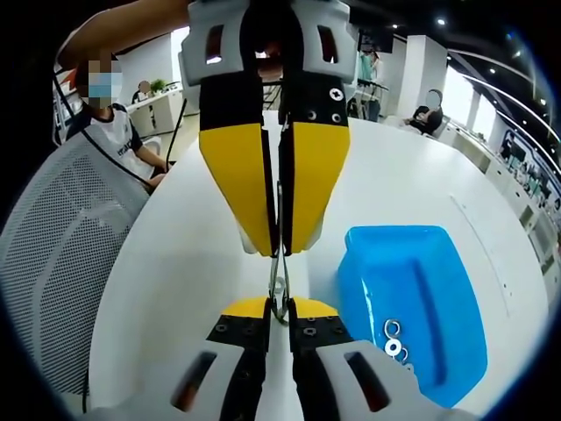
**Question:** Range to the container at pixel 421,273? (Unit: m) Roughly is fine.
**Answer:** approx. 0.15 meters

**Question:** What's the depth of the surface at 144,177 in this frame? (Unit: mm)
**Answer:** approx. 611 millimeters

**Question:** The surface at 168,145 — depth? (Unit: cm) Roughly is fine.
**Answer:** approx. 215 centimeters

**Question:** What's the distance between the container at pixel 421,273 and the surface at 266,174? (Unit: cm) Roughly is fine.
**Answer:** approx. 20 centimeters

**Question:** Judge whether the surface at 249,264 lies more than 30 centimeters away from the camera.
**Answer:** no

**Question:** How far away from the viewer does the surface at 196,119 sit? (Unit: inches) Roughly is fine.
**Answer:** approx. 119 inches

